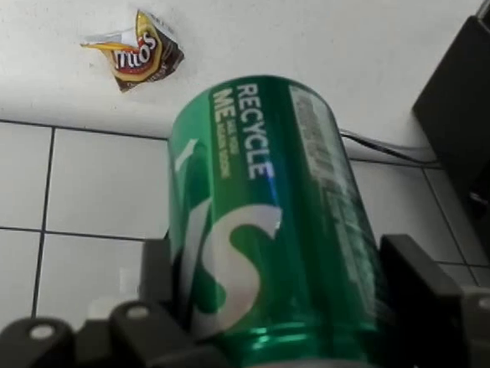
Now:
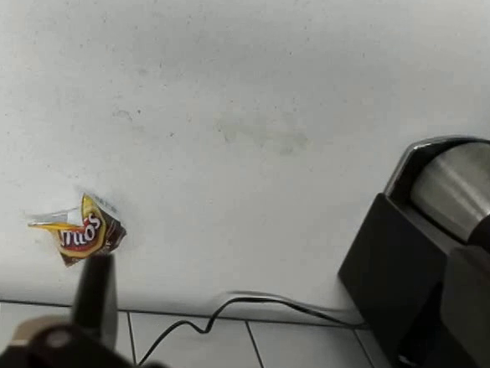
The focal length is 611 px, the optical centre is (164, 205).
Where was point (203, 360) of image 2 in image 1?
hidden
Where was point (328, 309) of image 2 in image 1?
[399, 146]
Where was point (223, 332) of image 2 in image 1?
hidden
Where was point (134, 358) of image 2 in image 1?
hidden
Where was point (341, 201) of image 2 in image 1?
[425, 25]
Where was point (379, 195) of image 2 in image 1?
[470, 18]
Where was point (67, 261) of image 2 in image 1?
[122, 85]
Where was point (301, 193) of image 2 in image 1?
[380, 14]
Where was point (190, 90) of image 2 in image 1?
out of view
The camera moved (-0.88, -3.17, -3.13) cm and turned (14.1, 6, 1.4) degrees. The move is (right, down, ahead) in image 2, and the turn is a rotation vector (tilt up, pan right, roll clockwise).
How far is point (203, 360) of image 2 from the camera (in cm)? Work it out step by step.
In image 1: hidden, so can't triangulate
Depth ≈ 93.1 cm
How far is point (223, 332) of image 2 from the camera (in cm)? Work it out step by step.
In image 1: hidden, so can't triangulate
Depth ≈ 99.5 cm
